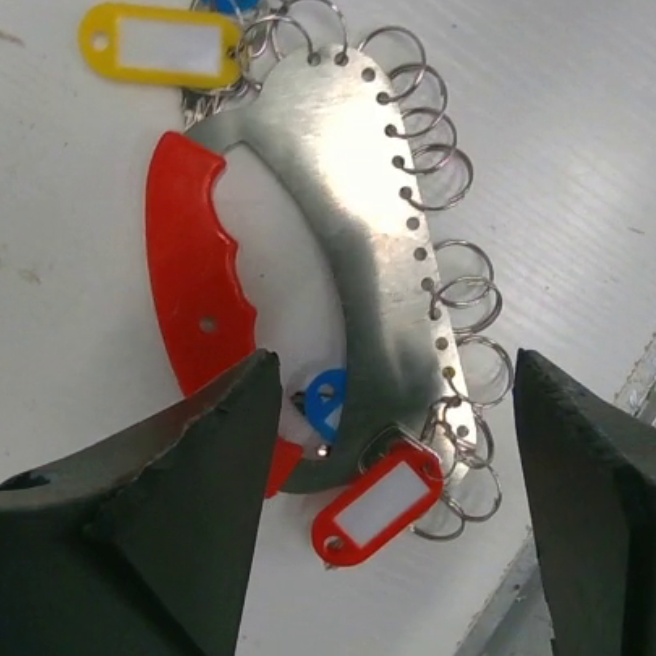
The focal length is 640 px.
I'm curious how long the yellow-tagged key at 148,44 is. Answer in inches. Roughly is fine. The length of the yellow-tagged key at 148,44 is about 2 in.
the yellow-tagged key at 148,44 broader than 2 in
Answer yes or no. No
